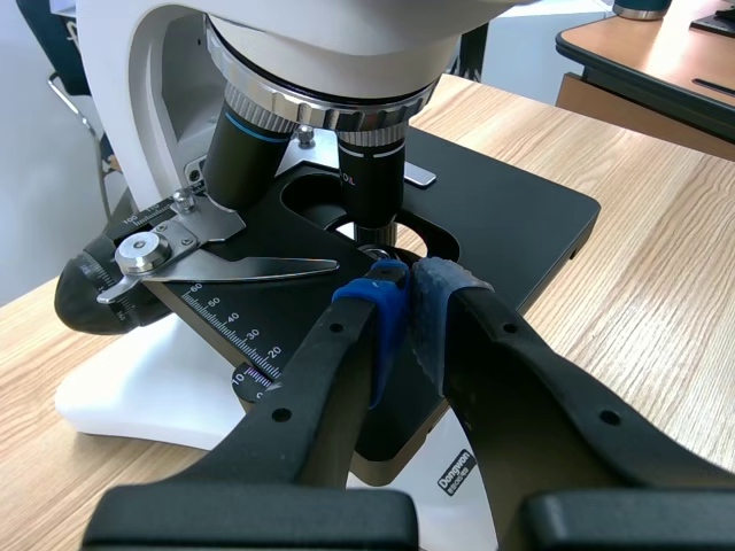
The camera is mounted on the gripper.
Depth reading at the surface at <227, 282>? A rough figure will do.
152 mm
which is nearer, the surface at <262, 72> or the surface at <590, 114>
the surface at <262, 72>
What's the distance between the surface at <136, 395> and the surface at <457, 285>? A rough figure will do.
242 mm
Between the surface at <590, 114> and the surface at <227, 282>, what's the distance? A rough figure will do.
904 mm
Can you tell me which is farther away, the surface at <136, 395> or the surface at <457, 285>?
the surface at <136, 395>
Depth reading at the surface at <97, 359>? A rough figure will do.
297 mm
